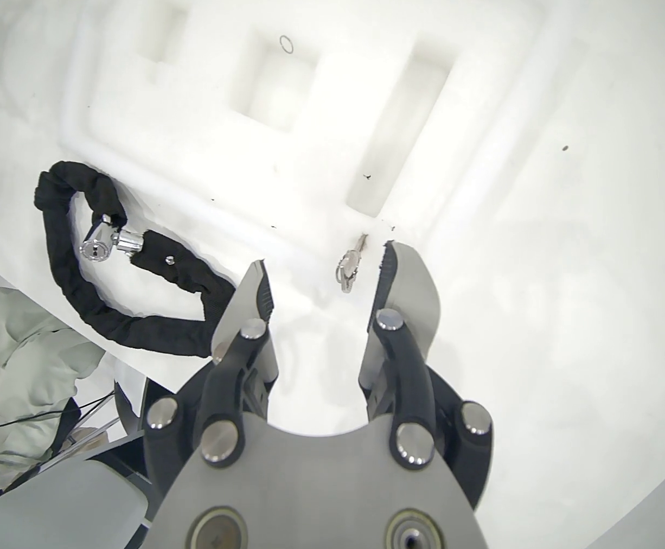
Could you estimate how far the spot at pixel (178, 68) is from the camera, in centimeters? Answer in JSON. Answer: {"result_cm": 16.3}
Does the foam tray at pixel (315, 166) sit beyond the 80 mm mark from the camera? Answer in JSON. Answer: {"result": true}
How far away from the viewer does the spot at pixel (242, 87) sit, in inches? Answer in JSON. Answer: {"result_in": 6.3}
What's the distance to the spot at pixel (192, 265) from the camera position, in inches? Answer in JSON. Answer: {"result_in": 8.7}
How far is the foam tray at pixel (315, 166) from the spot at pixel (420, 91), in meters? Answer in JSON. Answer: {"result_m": 0.076}
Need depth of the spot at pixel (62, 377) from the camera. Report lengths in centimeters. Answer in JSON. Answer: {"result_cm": 57.2}
